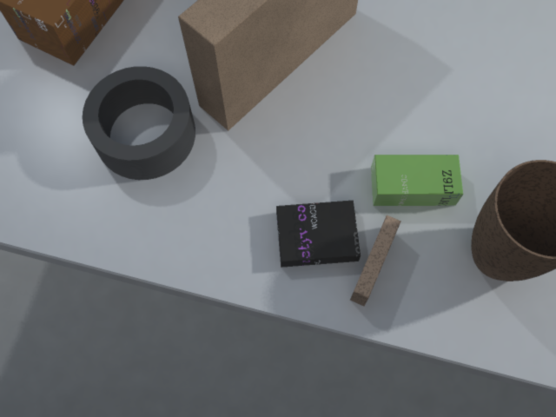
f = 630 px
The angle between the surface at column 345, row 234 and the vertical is 90°.
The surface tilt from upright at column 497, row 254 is 3°.
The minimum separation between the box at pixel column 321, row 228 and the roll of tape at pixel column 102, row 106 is 114 millimetres.
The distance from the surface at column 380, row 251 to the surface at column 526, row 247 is 154 millimetres.
